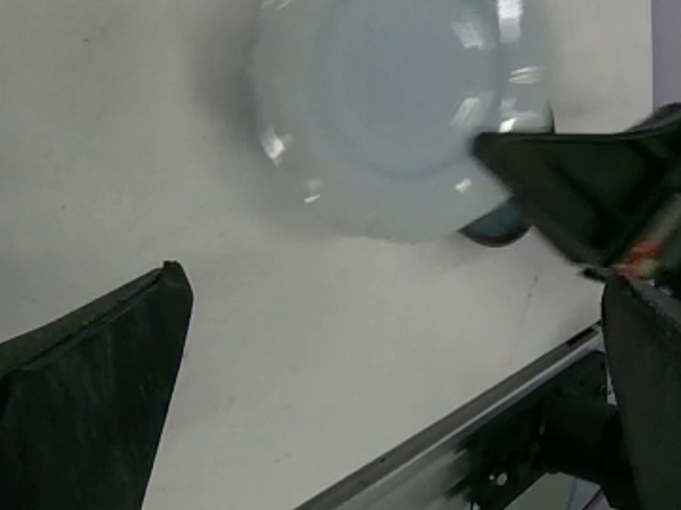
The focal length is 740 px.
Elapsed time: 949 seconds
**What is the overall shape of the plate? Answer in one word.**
Round

**Please tell me the depth of the surface at column 34, row 34 as seen from the camera.**
30.0 cm

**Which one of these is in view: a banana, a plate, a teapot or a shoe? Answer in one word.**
Plate

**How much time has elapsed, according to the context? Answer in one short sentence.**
The elapsed time is 949 seconds.

**Can you tell how far the plate @ column 388, row 70 is from the camera?**
33.4 cm

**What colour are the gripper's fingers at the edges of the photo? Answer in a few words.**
Black or very dark

